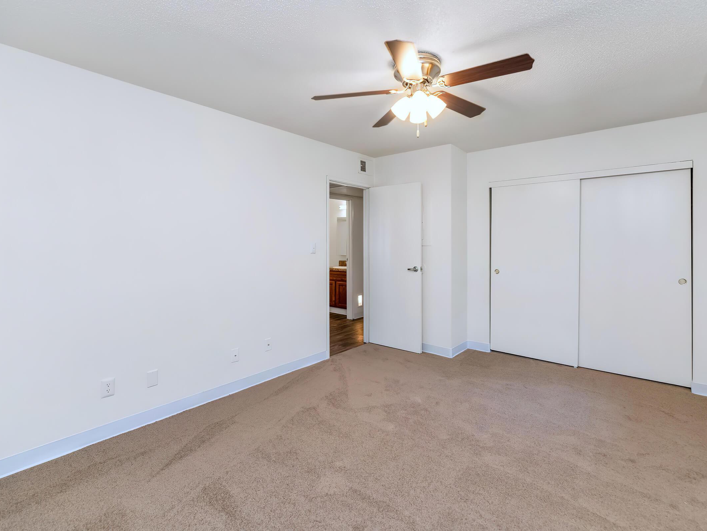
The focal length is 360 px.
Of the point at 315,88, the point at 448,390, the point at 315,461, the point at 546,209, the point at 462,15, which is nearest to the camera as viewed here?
the point at 462,15

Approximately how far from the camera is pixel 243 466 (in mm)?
2120

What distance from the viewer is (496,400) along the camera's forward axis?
292 centimetres

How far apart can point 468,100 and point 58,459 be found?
3620 mm

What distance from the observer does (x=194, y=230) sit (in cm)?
290

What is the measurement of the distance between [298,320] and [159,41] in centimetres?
252

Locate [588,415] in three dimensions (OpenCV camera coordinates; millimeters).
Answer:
(1764, 1121, 2635)

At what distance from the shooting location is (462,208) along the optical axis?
13.8ft

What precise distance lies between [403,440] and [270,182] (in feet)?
8.06

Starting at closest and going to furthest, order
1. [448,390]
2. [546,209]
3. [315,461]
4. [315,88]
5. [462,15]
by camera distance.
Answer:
[462,15] → [315,461] → [315,88] → [448,390] → [546,209]

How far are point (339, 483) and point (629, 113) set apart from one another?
3573 millimetres

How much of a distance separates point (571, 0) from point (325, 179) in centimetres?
269

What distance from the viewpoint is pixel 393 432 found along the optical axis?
2455mm

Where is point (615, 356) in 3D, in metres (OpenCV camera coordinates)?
(2.57, 0.89, 3.44)

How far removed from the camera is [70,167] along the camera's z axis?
2308 millimetres

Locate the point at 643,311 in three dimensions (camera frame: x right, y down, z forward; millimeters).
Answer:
(2724, 430, 3273)

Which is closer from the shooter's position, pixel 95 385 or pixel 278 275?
pixel 95 385

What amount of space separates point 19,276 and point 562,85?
3.62 m

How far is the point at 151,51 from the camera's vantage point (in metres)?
2.13

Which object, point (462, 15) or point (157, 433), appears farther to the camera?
point (157, 433)

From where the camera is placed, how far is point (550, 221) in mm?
3751

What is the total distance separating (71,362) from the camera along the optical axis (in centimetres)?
232
